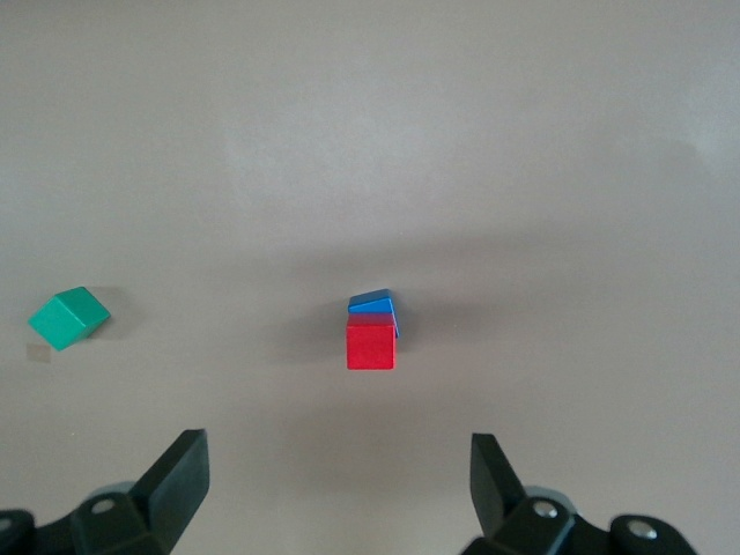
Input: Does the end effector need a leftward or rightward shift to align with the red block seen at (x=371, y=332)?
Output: right
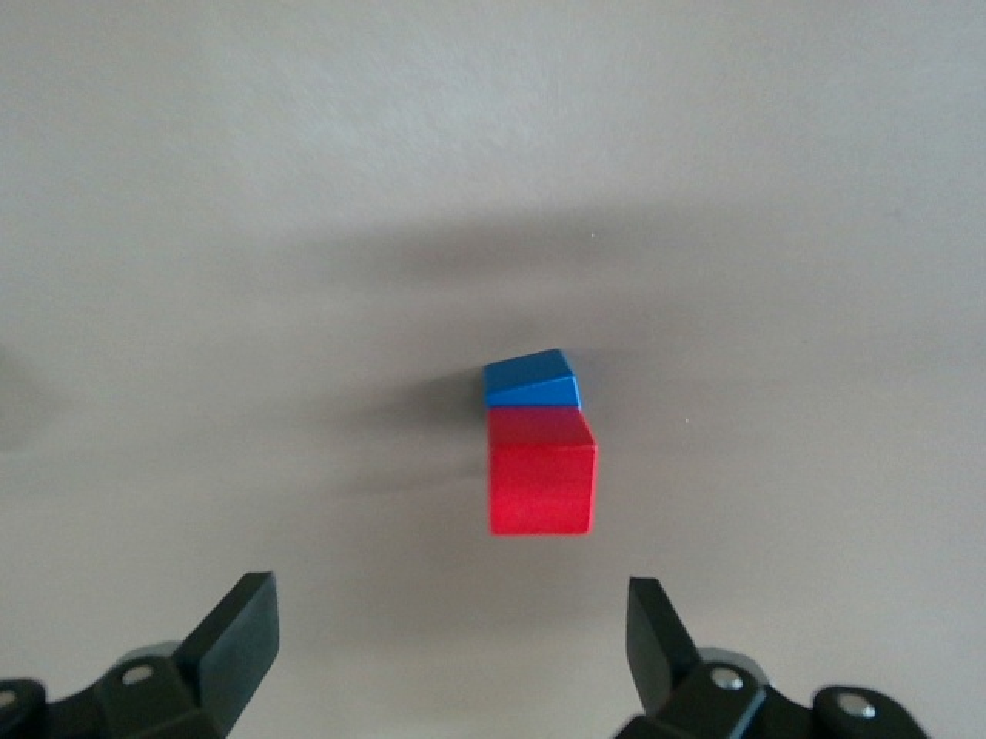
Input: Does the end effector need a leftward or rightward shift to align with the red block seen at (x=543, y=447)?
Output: right
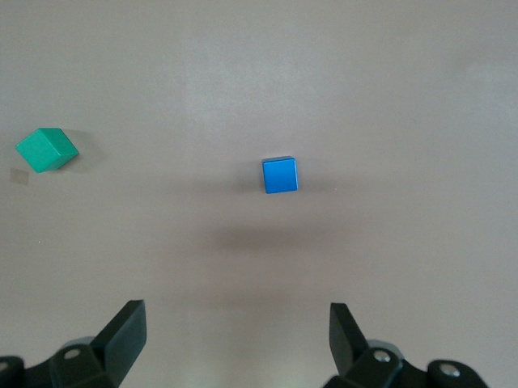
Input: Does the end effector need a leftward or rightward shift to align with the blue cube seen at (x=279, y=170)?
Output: right
